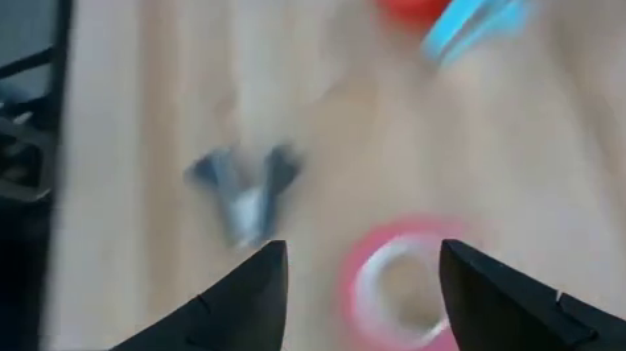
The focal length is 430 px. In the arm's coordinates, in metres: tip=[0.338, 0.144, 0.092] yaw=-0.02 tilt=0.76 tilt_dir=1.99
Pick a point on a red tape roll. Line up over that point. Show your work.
Red tape roll: at (416, 3)
Going straight down, the gripper lands at: (438, 295)
Gap right in the picture ≈ 0.002 m
Gap up in the picture ≈ 0.148 m
Picture right, in the arm's axes = (cos(yaw), sin(yaw)) = (cos(-0.02), sin(-0.02)) = (1.000, -0.020)
Picture up, in the arm's axes = (-sin(yaw), cos(yaw)) = (0.020, 1.000)
Move = gap right * picture right + gap up * picture up = 0.002 * (1.000, -0.020) + 0.148 * (0.020, 1.000) = (0.005, 0.148) m
Goal = tip + move = (0.338, 0.144) + (0.005, 0.148) = (0.343, 0.292) m
Distance to move = sqrt(0.005^2 + 0.148^2) = 0.148 m
Lined up already (within 0.02 m)? 0.148 >= 0.02, so no
